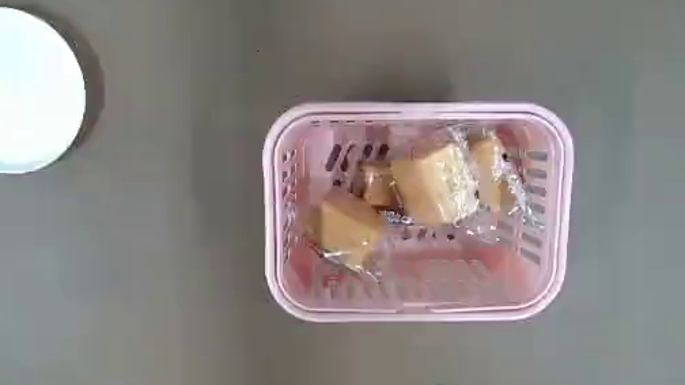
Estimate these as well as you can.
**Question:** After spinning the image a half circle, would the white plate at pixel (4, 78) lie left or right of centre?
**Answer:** right

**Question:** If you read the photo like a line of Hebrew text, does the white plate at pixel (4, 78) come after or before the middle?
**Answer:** after

